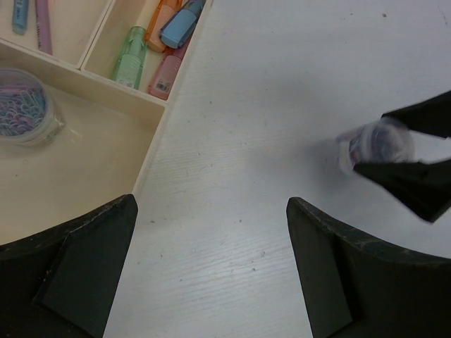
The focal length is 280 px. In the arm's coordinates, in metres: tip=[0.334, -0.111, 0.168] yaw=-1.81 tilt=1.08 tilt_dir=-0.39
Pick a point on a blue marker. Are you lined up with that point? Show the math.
Blue marker: at (22, 13)
Going straight down, the gripper lands at: (180, 211)
Offset right in the picture ≈ -0.159 m
Offset up in the picture ≈ 0.189 m
Picture right, in the arm's axes = (cos(yaw), sin(yaw)) = (cos(-1.81), sin(-1.81)) = (-0.237, -0.972)
Picture up, in the arm's axes = (-sin(yaw), cos(yaw)) = (0.972, -0.237)
Move = offset right × picture right + offset up × picture up = -0.159 × (-0.237, -0.972) + 0.189 × (0.972, -0.237) = (0.221, 0.110) m
Target = tip + move = (0.334, -0.111) + (0.221, 0.110) = (0.555, -0.001) m
Length of the move = √(0.221² + 0.110²) = 0.247 m
Lined up (within 0.02 m)? 0.247 ≥ 0.02, so no
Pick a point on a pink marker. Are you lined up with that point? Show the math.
Pink marker: at (162, 82)
Going straight down, the gripper lands at: (180, 211)
Offset right in the picture ≈ -0.024 m
Offset up in the picture ≈ 0.130 m
Picture right, in the arm's axes = (cos(yaw), sin(yaw)) = (cos(-1.81), sin(-1.81)) = (-0.237, -0.972)
Picture up, in the arm's axes = (-sin(yaw), cos(yaw)) = (0.972, -0.237)
Move = offset right × picture right + offset up × picture up = -0.024 × (-0.237, -0.972) + 0.130 × (0.972, -0.237) = (0.132, -0.007) m
Target = tip + move = (0.334, -0.111) + (0.132, -0.007) = (0.466, -0.118) m
Length of the move = √(0.132² + (-0.007)²) = 0.132 m
Lined up (within 0.02 m)? 0.132 ≥ 0.02, so no
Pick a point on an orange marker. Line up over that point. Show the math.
Orange marker: at (162, 17)
Going straight down, the gripper lands at: (180, 211)
Offset right in the picture ≈ -0.027 m
Offset up in the picture ≈ 0.201 m
Picture right, in the arm's axes = (cos(yaw), sin(yaw)) = (cos(-1.81), sin(-1.81)) = (-0.237, -0.972)
Picture up, in the arm's axes = (-sin(yaw), cos(yaw)) = (0.972, -0.237)
Move = offset right × picture right + offset up × picture up = -0.027 × (-0.237, -0.972) + 0.201 × (0.972, -0.237) = (0.202, -0.021) m
Target = tip + move = (0.334, -0.111) + (0.202, -0.021) = (0.536, -0.132) m
Length of the move = √(0.202² + (-0.021)²) = 0.203 m
Already lined up (within 0.02 m)? 0.203 ≥ 0.02, so no
